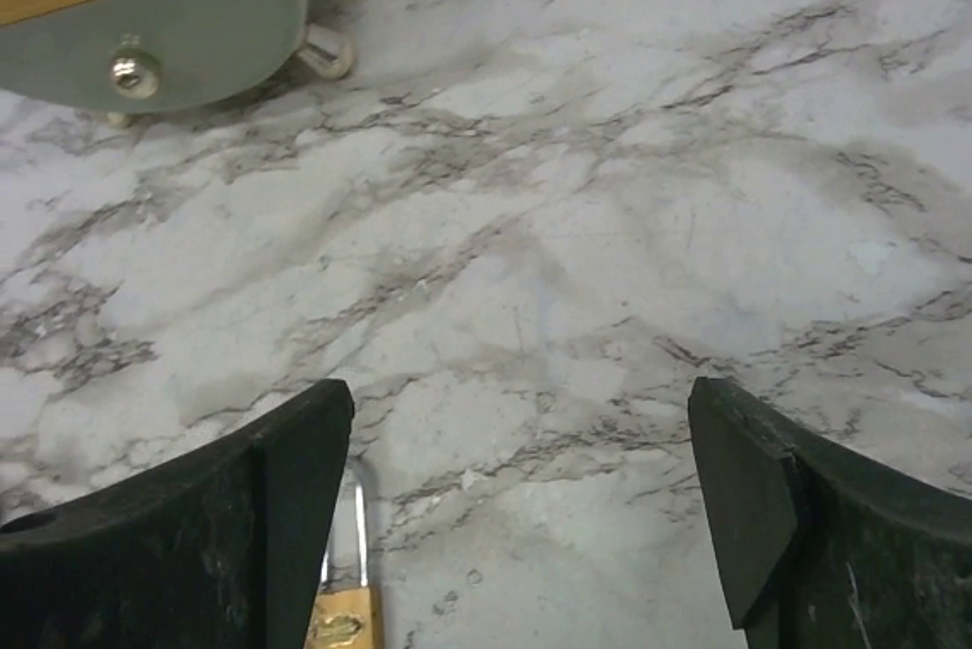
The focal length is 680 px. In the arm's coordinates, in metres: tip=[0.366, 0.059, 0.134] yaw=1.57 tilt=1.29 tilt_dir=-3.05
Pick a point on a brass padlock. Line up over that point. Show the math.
Brass padlock: at (348, 617)
Going straight down, the gripper lands at: (628, 470)
Gap right in the picture ≈ -0.111 m
Gap up in the picture ≈ -0.050 m
Picture right, in the arm's axes = (cos(yaw), sin(yaw)) = (cos(1.57), sin(1.57)) = (0.001, 1.000)
Picture up, in the arm's axes = (-sin(yaw), cos(yaw)) = (-1.000, 0.001)
Move = gap right × picture right + gap up × picture up = -0.111 × (0.001, 1.000) + (-0.050) × (-1.000, 0.001) = (0.050, -0.111) m
Goal = tip + move = (0.366, 0.059) + (0.050, -0.111) = (0.416, -0.052) m
Distance to move = √(0.050² + (-0.111)²) = 0.122 m
Lined up before moving (within 0.02 m)? 0.122 ≥ 0.02, so no
